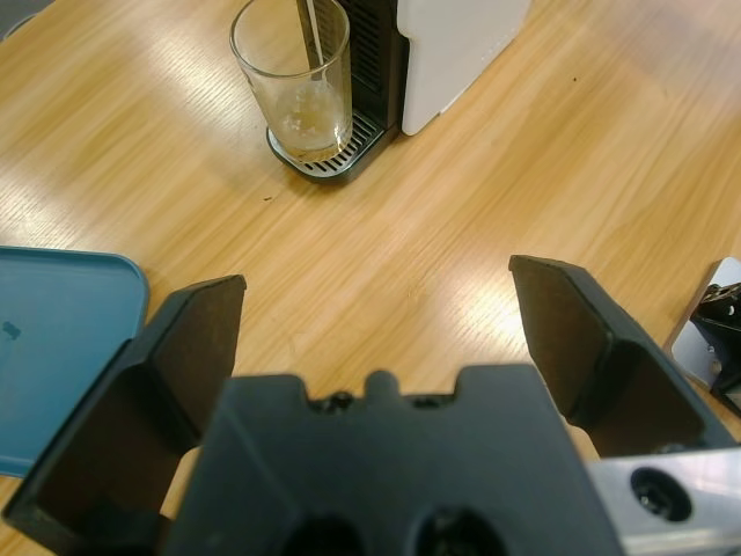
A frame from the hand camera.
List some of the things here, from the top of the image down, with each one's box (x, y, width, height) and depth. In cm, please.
clear glass cup: [230, 0, 122, 162], 26.3 cm
black metal device: [267, 0, 142, 184], 22.7 cm
black and white coffee machine: [267, 0, 263, 183], 23.3 cm
blue tray: [0, 247, 148, 230], 26.9 cm

